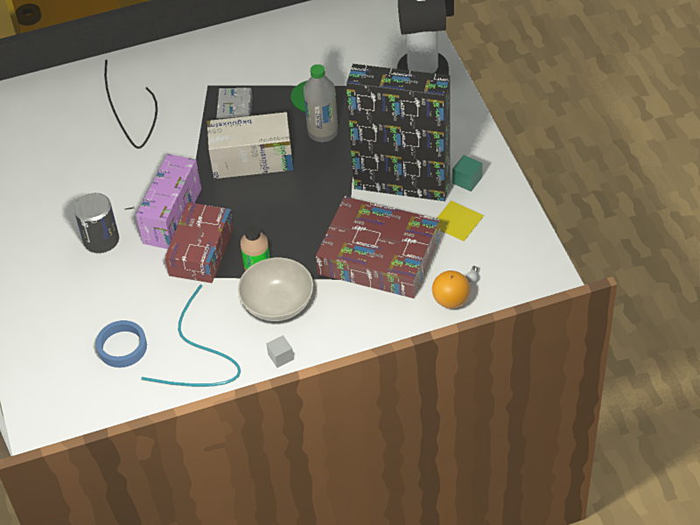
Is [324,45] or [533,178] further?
[533,178]

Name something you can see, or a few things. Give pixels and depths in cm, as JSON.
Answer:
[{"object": "box", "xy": [249, 145], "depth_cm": 318.0}]

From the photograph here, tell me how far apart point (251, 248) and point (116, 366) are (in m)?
0.345

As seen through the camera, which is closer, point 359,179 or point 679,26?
point 359,179

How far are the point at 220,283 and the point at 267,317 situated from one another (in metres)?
0.169

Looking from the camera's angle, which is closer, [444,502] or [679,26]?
[444,502]

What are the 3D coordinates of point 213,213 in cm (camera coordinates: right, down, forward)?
(-27.3, -9.7, 310.5)

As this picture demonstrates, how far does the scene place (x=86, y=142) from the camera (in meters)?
3.334

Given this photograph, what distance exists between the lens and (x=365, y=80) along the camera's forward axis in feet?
9.749

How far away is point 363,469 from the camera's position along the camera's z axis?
3069 mm

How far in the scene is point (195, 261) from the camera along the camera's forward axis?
303.0 centimetres

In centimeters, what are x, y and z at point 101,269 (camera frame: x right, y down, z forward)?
(-49.8, 1.3, 310.9)

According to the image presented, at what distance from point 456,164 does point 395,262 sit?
296 mm

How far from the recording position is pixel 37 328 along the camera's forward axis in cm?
302.3

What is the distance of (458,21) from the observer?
15.140 ft

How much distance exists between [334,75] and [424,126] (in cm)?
47.0

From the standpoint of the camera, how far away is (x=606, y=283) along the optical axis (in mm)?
2869

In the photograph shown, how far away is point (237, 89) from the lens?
336.9cm
